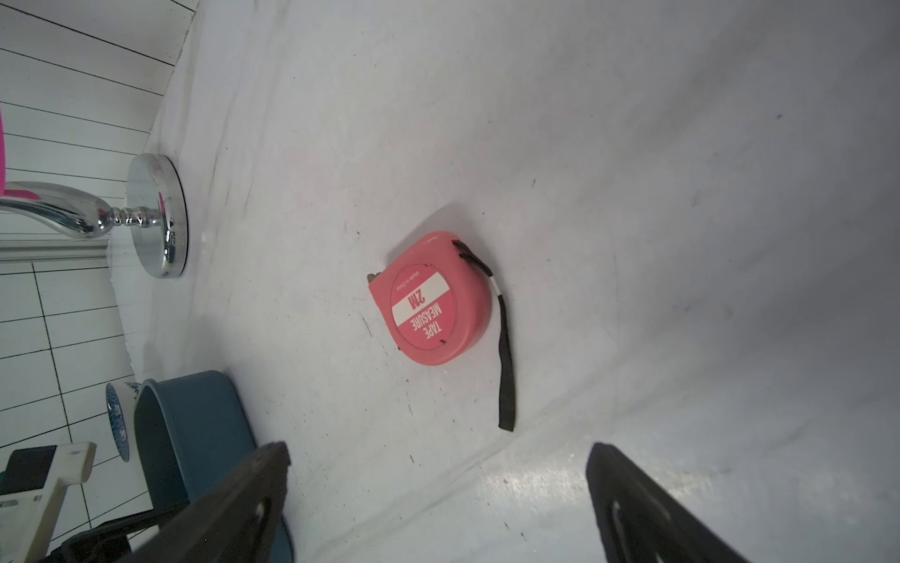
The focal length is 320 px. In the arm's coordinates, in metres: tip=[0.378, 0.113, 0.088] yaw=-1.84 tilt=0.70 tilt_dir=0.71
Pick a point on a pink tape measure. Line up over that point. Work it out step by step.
Pink tape measure: pixel (429, 292)
Where the gripper would land: (524, 381)
Error right in the image: about -0.042 m
Error up in the image: about 0.040 m
Image right, in the arm's axes = (cos(yaw), sin(yaw)) = (cos(-1.84), sin(-1.84)) = (-0.266, -0.964)
Image up, in the arm's axes = (-sin(yaw), cos(yaw)) = (0.964, -0.266)
Move = error right * image right + error up * image up = -0.042 * (-0.266, -0.964) + 0.040 * (0.964, -0.266) = (0.050, 0.030) m
Goal = tip + move = (0.378, 0.113) + (0.050, 0.030) = (0.428, 0.143) m
Distance to move = sqrt(0.050^2 + 0.030^2) = 0.058 m
Lined up before the move (within 0.02 m)? 0.058 >= 0.02, so no
